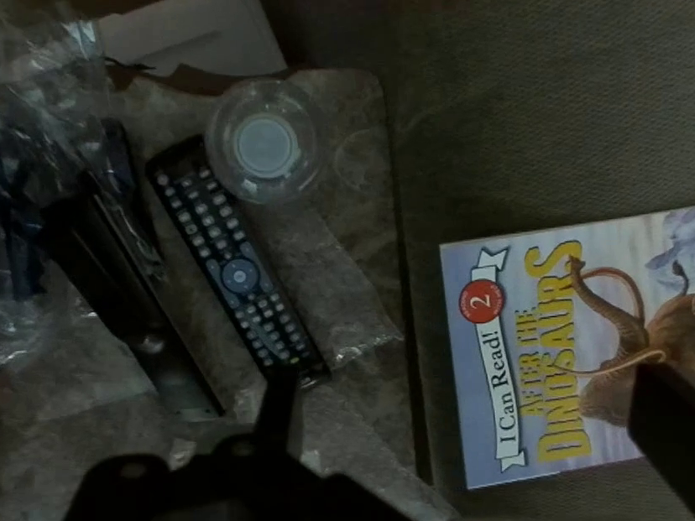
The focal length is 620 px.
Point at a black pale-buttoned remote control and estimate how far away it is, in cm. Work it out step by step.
Position in the image: (200, 204)
Endpoints: (169, 148), (307, 385)
Span in pixels = √((307 − 169)² + (385 − 148)²) = 274 px
Real span ≈ 20.2 cm
Distance = focal length × real span / span in pixels = 620 × 20.2 / 274 = 45.7 cm
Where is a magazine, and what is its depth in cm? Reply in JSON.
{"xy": [684, 288], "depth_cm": 35.8}
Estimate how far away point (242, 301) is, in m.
0.46
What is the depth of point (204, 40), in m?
0.80
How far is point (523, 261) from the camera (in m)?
0.34
